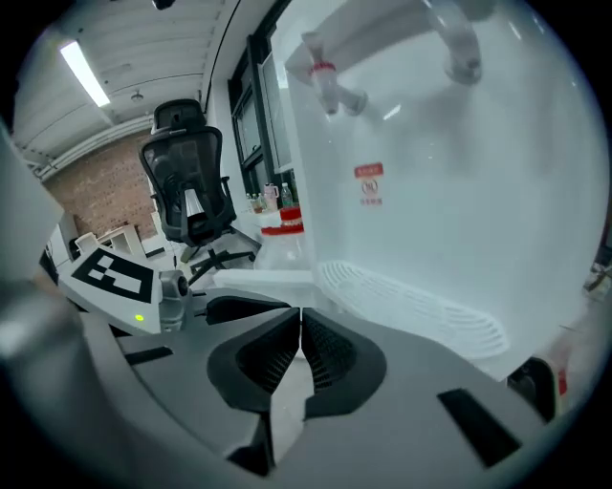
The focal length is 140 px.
[INFO] the surface at (x=337, y=129) z-depth: 145 mm
[INFO] the surface at (x=434, y=188) distance from the surface at (x=277, y=313): 157 mm
[INFO] foreground pick, the surface at (x=360, y=342) vs the surface at (x=175, y=283): the surface at (x=360, y=342)
[INFO] the surface at (x=421, y=277) depth value: 124 mm
[INFO] the surface at (x=400, y=189) or the surface at (x=277, y=313) farther away: the surface at (x=400, y=189)
[INFO] the surface at (x=434, y=188) camera depth: 93 mm
